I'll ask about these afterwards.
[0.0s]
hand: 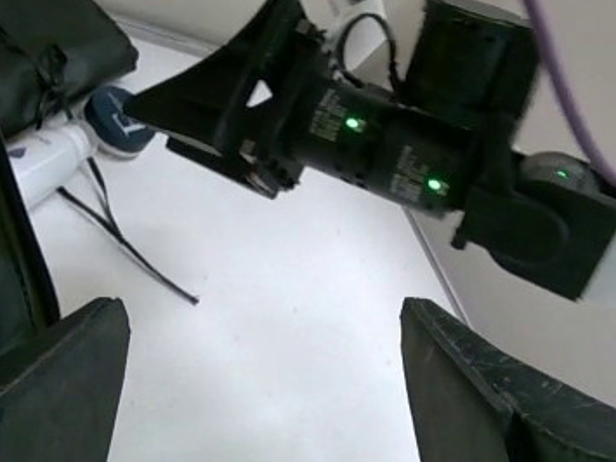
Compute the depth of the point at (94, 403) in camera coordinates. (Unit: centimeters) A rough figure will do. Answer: 13 centimetres
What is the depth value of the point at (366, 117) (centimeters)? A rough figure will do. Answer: 39 centimetres
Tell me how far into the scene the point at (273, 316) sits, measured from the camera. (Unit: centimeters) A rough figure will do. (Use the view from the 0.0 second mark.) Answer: 61 centimetres
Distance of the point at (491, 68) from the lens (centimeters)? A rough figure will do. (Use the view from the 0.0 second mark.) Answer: 35 centimetres
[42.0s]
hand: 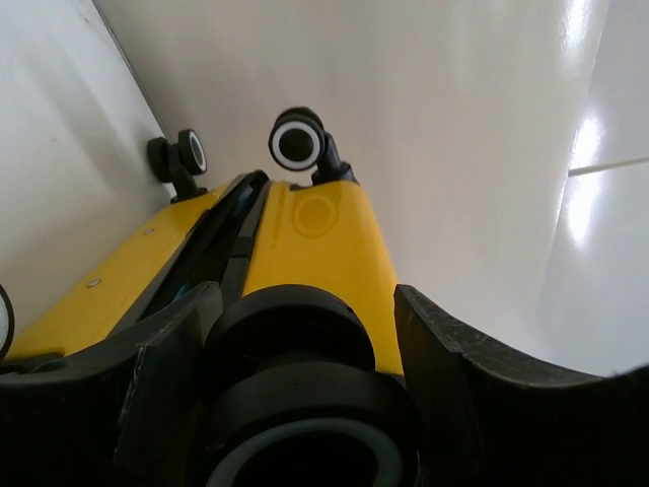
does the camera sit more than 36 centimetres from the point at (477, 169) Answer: yes
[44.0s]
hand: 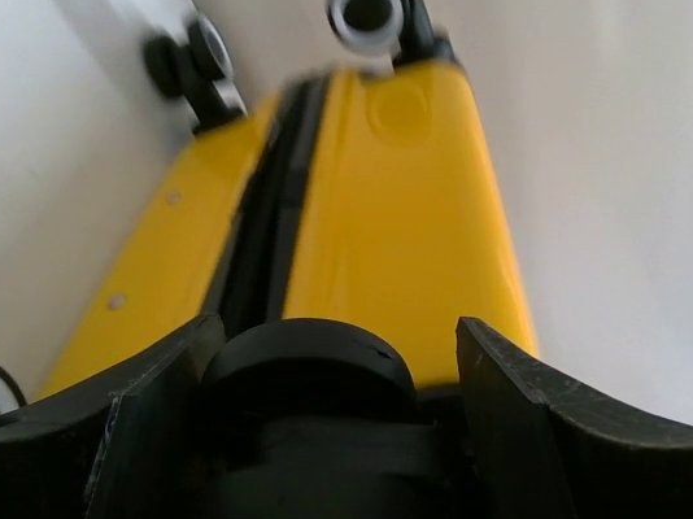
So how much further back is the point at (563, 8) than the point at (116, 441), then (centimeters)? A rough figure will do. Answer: 42 centimetres
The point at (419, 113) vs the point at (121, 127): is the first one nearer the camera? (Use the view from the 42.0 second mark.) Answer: no
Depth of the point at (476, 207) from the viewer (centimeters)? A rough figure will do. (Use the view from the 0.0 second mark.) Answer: 36 centimetres
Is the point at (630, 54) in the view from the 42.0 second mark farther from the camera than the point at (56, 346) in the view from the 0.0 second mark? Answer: yes
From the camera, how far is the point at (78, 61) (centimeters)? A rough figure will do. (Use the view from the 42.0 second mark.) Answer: 36 centimetres
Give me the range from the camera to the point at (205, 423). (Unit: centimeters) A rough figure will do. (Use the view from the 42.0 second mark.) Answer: 9 centimetres
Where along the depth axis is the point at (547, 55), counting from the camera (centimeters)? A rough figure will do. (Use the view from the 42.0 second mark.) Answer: 49 centimetres
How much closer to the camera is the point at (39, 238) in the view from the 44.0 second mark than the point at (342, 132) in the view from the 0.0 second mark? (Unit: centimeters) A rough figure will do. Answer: 13 centimetres
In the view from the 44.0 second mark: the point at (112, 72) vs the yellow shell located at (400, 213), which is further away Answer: the point at (112, 72)
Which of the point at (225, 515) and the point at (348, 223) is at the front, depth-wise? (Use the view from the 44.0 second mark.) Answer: the point at (225, 515)
